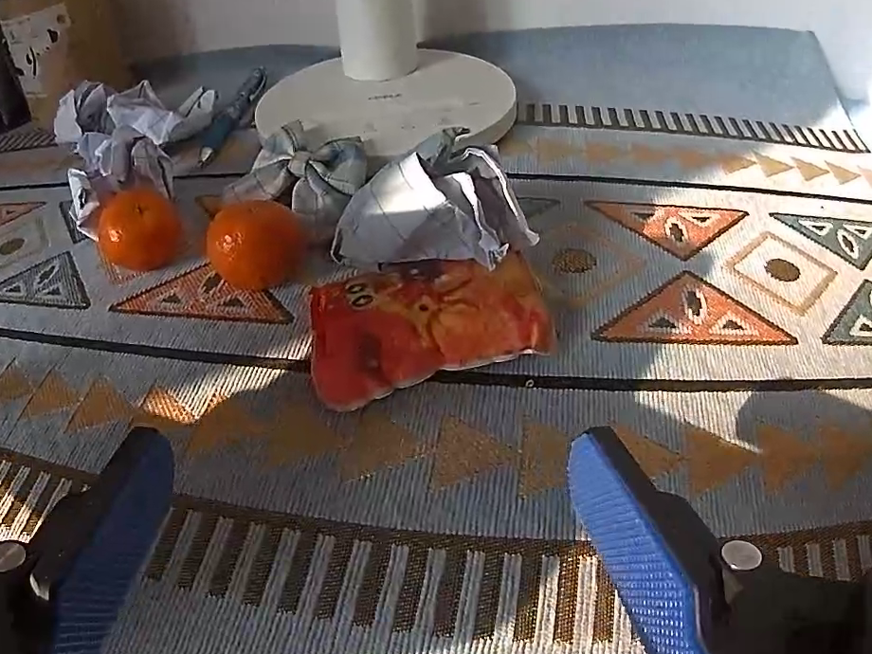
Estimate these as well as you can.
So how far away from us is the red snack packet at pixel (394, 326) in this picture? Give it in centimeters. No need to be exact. 19 cm
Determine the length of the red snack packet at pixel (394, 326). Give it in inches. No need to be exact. 3 in
